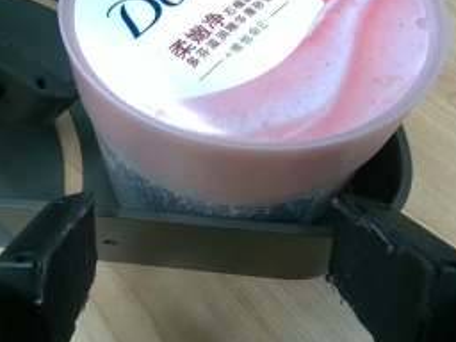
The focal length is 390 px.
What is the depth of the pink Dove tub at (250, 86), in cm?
8.9
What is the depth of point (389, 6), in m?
0.097
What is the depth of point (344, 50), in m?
0.089
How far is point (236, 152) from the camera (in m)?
0.079
